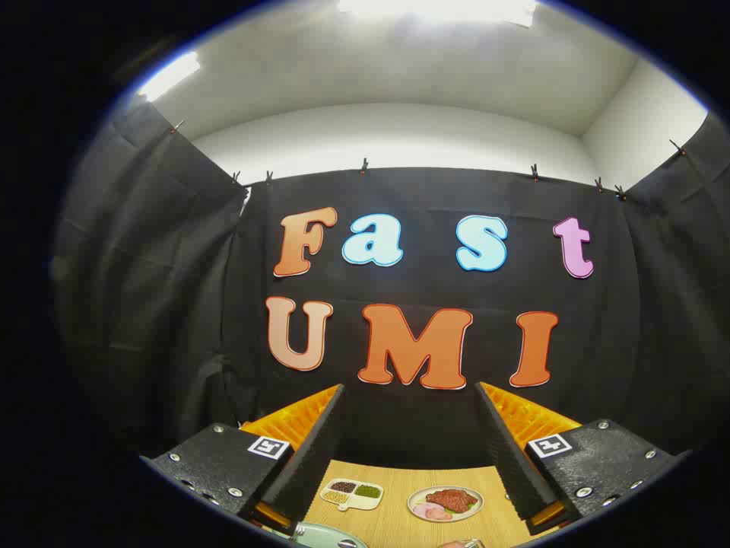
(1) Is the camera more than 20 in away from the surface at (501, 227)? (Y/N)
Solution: Y
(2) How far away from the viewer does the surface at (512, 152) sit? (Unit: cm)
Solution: 134.9 cm
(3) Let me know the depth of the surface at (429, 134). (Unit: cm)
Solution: 149.4 cm
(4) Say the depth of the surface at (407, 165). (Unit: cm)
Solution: 108.3 cm
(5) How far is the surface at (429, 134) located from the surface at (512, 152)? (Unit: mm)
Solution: 624 mm
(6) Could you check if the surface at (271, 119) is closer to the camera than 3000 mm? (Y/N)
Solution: Y
